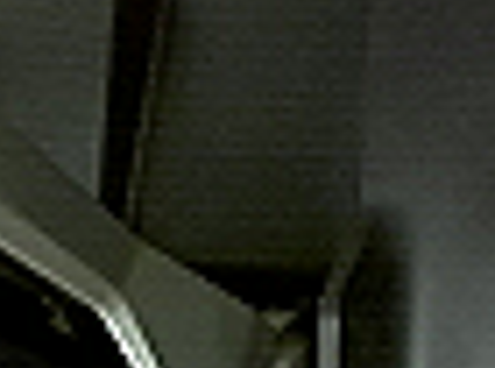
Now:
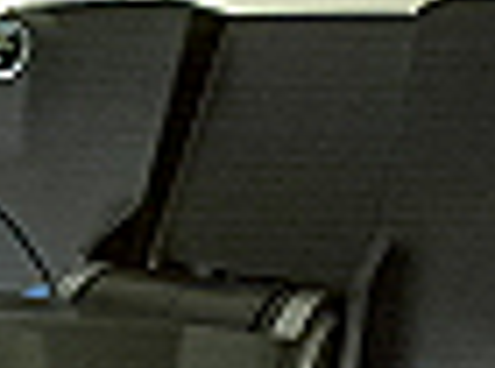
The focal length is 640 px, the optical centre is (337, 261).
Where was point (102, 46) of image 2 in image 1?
[29, 15]
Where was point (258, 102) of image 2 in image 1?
[213, 58]
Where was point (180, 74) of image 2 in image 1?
[116, 38]
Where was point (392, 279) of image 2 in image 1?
[377, 275]
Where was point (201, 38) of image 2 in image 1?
out of view
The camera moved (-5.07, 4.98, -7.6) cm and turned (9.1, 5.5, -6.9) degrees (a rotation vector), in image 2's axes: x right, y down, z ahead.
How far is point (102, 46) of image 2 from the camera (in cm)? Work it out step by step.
Match in image 1: (29, 15)
Lens distortion: small
Without the rotation = (29, 15) rotated by (-9.1, -5.5, 6.9) degrees = (-5, 79)
Disparity in x = -5 - 102 = -107 px
Pixels from centre = -5 - 337 = -342 px
Depth = (focal length * move right - pixels from centre * move ahead) / disparity = (640 * (-5.07) - (-342) * (-7.6)) / (-107) = (-3244.8 - 2599.2) / (-107) = -5844 / (-107) = 54.6 cm
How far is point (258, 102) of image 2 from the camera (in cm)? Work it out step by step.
Match in image 1: (213, 58)
Lens distortion: small
Without the rotation = (213, 58) rotated by (-9.1, -5.5, 6.9) degrees = (173, 145)
Disparity in x = 173 - 258 = -85 px
Pixels from centre = 173 - 337 = -164 px
Depth = (focal length * move right - pixels from centre * move ahead) / disparity = (640 * (-5.07) - (-164) * (-7.6)) / (-85) = (-3244.8 - 1246.4) / (-85) = -4491.2 / (-85) = 52.8 cm
